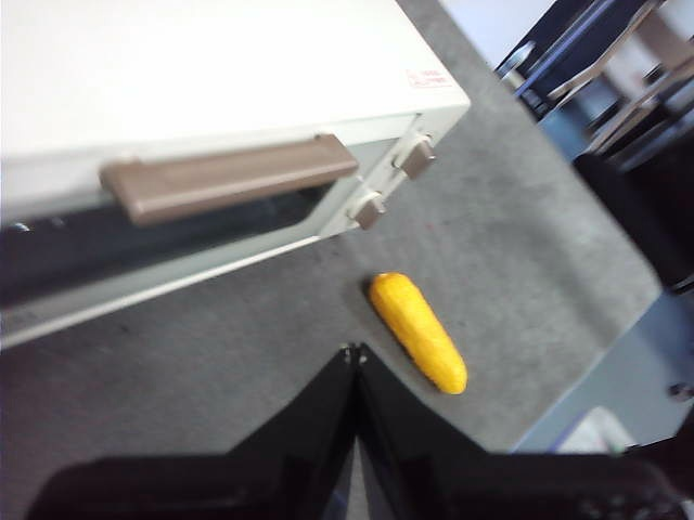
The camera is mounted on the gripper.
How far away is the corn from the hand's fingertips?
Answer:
Roughly 35.6 cm.
